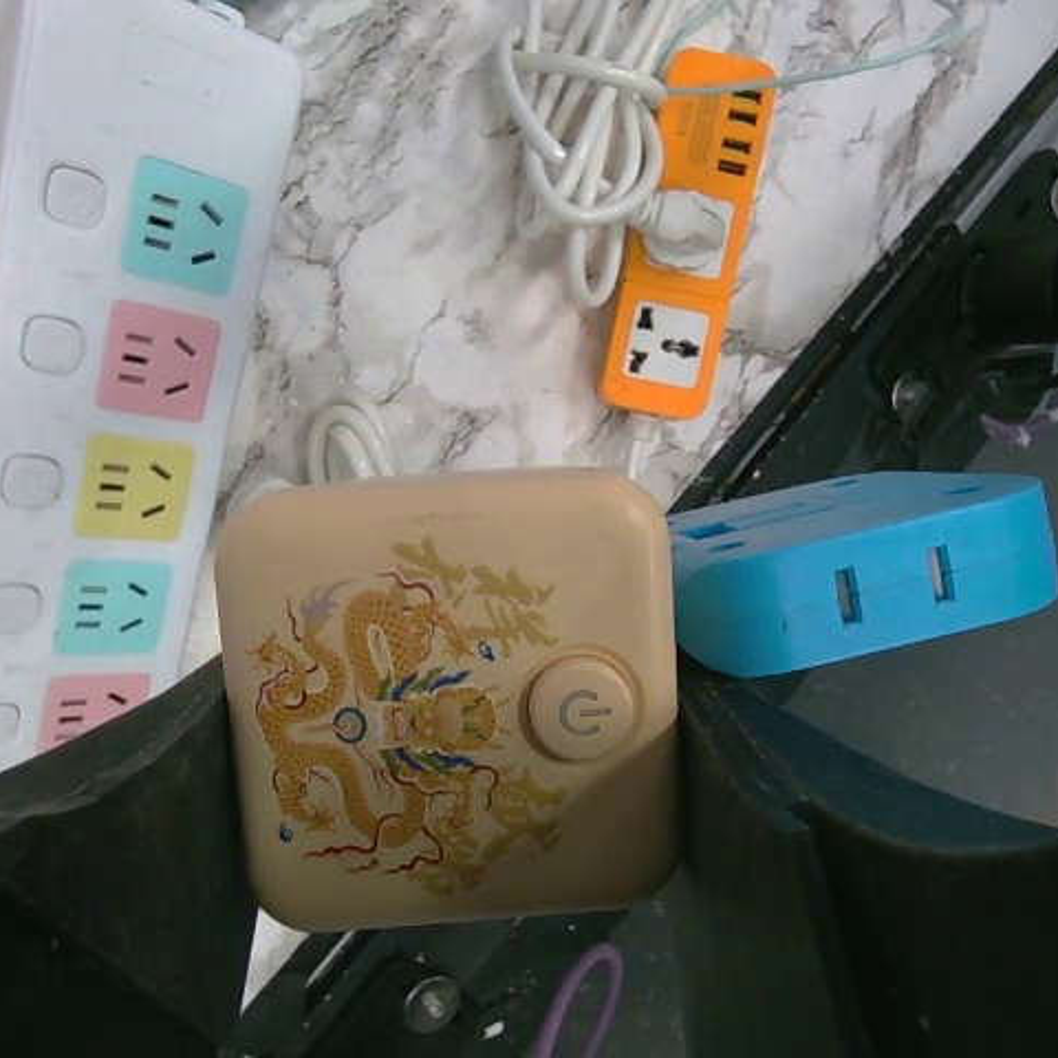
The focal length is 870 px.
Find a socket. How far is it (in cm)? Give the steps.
Pixel: (159, 353)
Opposite edges: (103, 352), (209, 373)
Apparent size = √((209 − 103)² + (373 − 352)²) = 108 px
True size ≈ 3.2 cm
Depth = focal length × true size ÷ apparent size = 870 × 3.2 ÷ 108 = 25.8 cm
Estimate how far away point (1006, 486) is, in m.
0.116
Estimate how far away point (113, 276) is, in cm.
25.3
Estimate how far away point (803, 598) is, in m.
0.111
